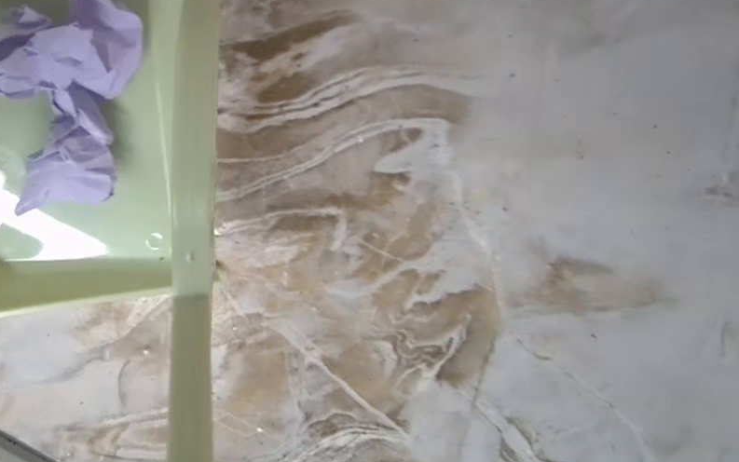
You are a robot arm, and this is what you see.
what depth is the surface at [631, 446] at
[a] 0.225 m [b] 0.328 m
b
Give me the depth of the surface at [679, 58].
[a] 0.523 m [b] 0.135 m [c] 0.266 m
c
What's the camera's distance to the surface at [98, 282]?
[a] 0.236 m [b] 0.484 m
a
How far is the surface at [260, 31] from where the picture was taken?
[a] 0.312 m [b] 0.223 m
b
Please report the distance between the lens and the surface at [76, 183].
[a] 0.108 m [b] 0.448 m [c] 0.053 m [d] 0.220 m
d
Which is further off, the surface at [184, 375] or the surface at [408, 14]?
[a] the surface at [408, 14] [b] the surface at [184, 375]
a
